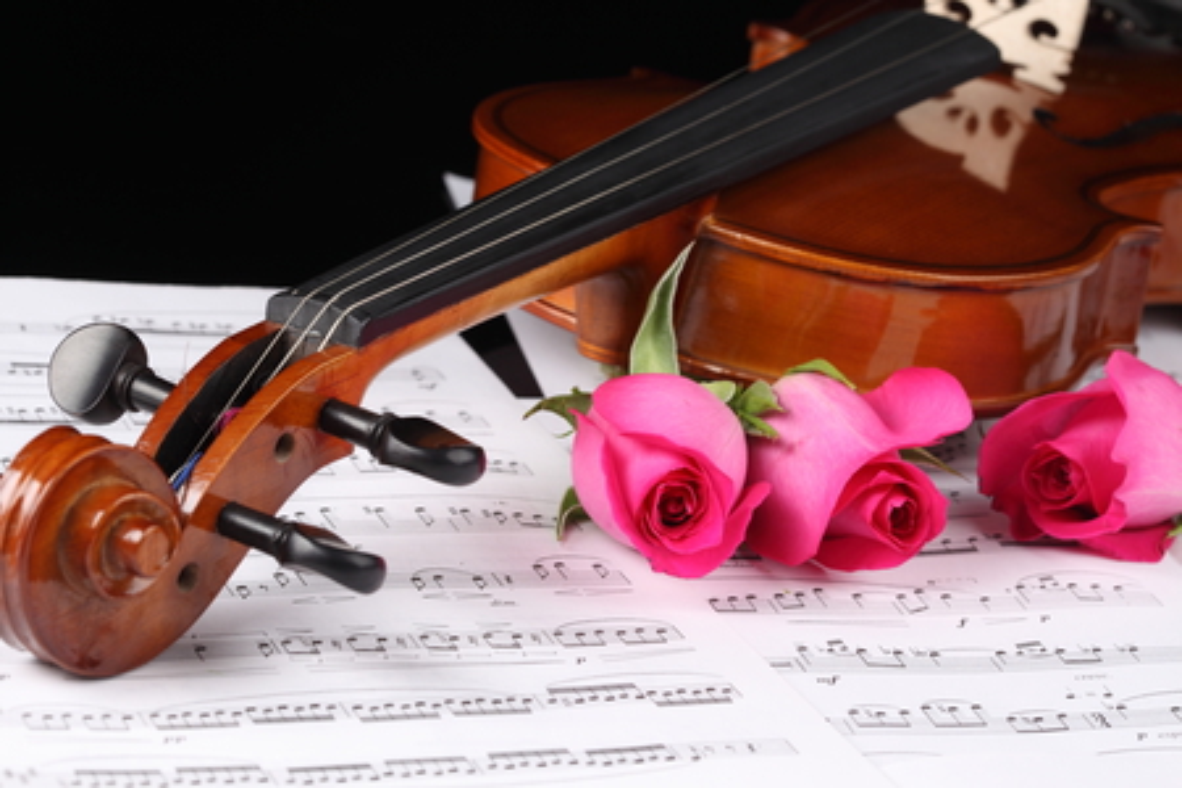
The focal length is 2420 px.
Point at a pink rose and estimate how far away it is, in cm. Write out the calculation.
Position in the image: (852, 468)
Edges: (768, 555), (946, 374)
Apparent size = sqrt((946 - 768)^2 + (555 - 374)^2) = 254 px
True size ≈ 5.8 cm
Depth = focal length * true size / apparent size = 2420 * 5.8 / 254 = 55.3 cm
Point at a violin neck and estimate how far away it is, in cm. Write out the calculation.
Position in the image: (642, 174)
Edges: (274, 321), (967, 32)
Apparent size = sqrt((967 - 274)^2 + (321 - 32)^2) = 751 px
True size ≈ 18.9 cm
Depth = focal length * true size / apparent size = 2420 * 18.9 / 751 = 60.9 cm
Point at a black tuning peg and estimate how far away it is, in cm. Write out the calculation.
Position in the image: (303, 547)
Edges: (219, 513), (384, 579)
Apparent size = sqrt((384 - 219)^2 + (579 - 513)^2) = 178 px
True size ≈ 3.5 cm
Depth = focal length * true size / apparent size = 2420 * 3.5 / 178 = 47.6 cm
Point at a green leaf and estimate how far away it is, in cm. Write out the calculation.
Position in the image: (657, 327)
Edges: (647, 371), (689, 245)
Apparent size = sqrt((689 - 647)^2 + (371 - 245)^2) = 133 px
True size ≈ 3.1 cm
Depth = focal length * true size / apparent size = 2420 * 3.1 / 133 = 56.4 cm
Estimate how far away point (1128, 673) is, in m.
0.55
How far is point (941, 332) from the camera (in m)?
0.60
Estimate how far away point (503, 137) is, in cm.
65.7
